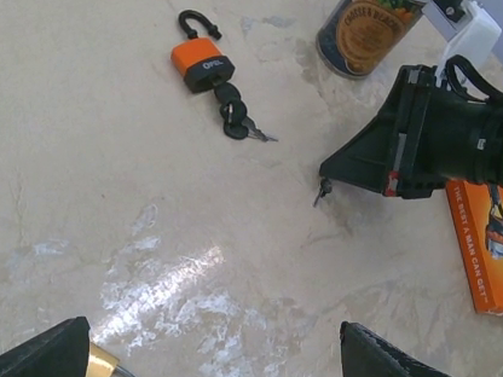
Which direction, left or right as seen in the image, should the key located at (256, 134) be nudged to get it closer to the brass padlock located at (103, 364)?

left

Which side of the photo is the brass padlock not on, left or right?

right

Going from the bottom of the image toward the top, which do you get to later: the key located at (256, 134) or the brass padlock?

the key

